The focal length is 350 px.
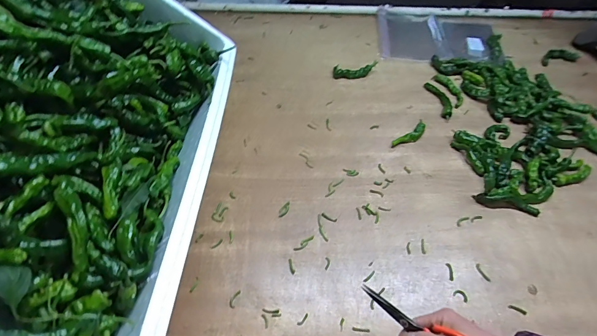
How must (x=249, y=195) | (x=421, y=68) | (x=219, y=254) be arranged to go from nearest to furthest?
(x=219, y=254)
(x=249, y=195)
(x=421, y=68)

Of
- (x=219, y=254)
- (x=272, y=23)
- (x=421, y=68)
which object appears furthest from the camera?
(x=272, y=23)

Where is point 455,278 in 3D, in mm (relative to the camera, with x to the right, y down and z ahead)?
(281, 198, 631)

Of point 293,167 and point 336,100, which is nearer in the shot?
point 293,167

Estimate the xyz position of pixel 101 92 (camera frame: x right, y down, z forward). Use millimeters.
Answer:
(-258, -99, 462)

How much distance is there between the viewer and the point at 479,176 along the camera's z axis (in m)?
0.779

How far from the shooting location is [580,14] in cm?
135.3

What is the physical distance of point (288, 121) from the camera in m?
0.860

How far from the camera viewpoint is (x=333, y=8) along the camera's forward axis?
1.181 m

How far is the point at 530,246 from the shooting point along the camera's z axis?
0.688 m

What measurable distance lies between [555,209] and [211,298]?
0.716 metres

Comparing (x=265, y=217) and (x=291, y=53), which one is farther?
(x=291, y=53)

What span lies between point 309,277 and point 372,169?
282 mm

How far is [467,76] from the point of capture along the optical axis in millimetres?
994

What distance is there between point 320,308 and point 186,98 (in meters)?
0.417

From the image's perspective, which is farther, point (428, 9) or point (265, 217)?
point (428, 9)

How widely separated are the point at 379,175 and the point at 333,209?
139 mm

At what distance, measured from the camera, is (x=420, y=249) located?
661mm

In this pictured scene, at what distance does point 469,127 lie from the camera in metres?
0.889

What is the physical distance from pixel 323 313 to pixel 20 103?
0.515 m

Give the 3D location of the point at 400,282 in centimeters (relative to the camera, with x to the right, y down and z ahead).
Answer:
(18.0, 20.2, 62.3)

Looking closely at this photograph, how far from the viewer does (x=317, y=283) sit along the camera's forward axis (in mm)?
613

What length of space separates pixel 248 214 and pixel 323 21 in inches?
30.24
